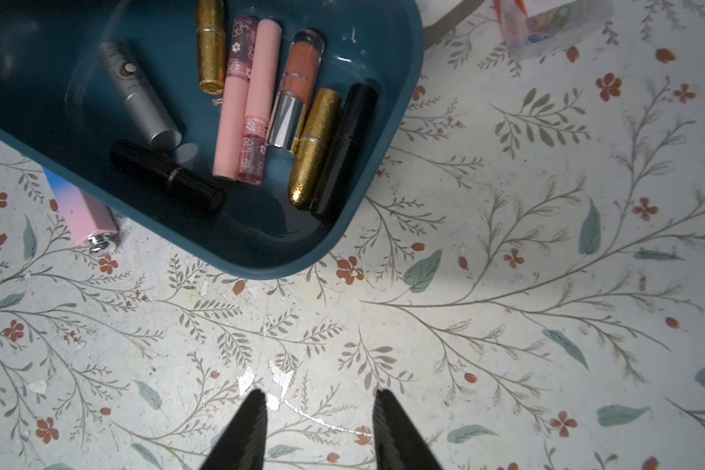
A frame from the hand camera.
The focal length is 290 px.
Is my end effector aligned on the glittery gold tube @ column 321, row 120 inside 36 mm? no
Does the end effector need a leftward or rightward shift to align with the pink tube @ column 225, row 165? left
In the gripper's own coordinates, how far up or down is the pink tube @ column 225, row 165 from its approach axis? up: 42 mm
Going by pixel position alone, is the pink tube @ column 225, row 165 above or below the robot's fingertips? above
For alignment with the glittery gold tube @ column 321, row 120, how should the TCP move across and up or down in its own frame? left: 5 mm, then up: 68 mm
